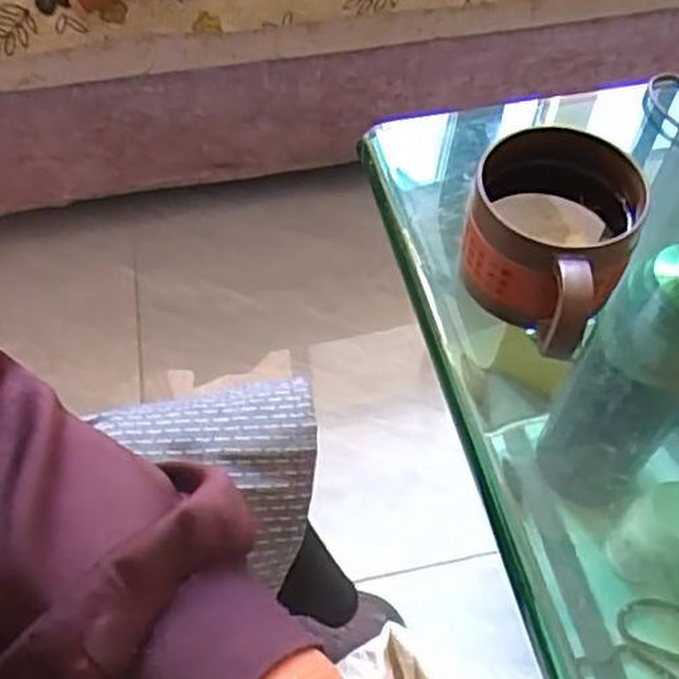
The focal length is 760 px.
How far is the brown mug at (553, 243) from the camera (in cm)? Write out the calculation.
Endpoints: (594, 133), (500, 320)
Physical size ≈ 11.9 cm
Apparent size = √((594 - 500)² + (320 - 133)²) = 209 px
Depth = focal length · physical size / apparent size = 760 · 11.9 / 209 = 43.3 cm
